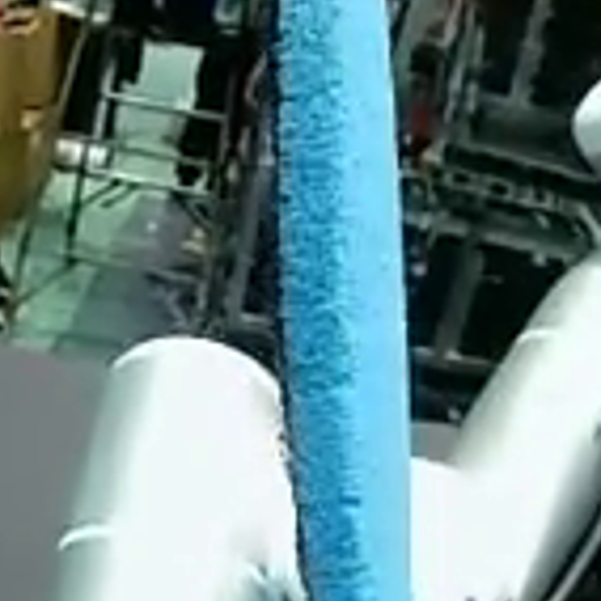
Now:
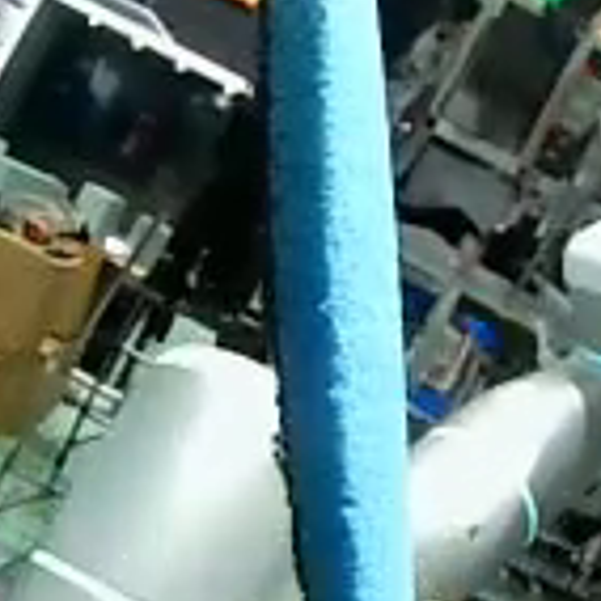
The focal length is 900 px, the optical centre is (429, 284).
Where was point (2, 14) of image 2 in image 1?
out of view
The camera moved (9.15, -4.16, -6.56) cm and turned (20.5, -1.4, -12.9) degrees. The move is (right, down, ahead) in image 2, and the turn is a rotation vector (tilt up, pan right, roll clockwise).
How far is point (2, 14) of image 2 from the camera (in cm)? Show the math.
In image 1: out of view, so can't triangulate
Depth ≈ 608.1 cm
